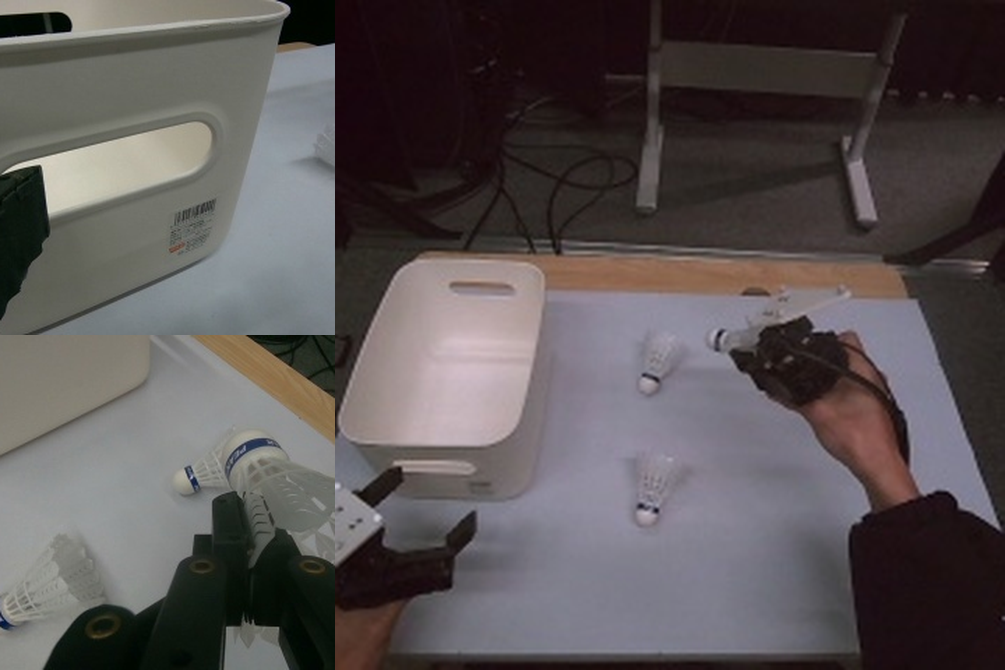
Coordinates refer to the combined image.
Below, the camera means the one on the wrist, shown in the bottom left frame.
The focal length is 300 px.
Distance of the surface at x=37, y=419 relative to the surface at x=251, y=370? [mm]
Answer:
300 millimeters
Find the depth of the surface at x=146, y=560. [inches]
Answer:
10.7 inches
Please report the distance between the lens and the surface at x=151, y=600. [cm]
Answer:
25.5 centimeters
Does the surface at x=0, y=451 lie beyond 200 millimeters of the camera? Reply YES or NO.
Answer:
YES
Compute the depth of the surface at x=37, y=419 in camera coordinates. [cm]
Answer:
30.5 centimeters
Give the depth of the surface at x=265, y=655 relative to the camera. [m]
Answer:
0.234 meters
